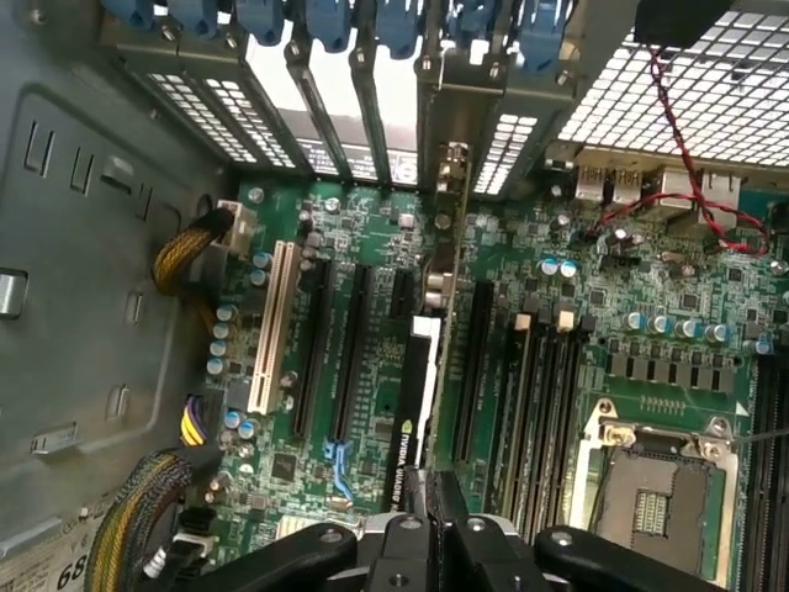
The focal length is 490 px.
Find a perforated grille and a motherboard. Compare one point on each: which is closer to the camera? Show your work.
Perforated grille: pixel (727, 83), depth ≈ 15.8 cm
Motherboard: pixel (562, 364), depth ≈ 23.9 cm
Comparison: 15.8 < 23.9
Closer: perforated grille
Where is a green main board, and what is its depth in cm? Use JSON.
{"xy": [502, 241], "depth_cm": 25.0}
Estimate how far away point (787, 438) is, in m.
0.233
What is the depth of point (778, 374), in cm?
23.4
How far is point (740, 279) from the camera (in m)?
0.241
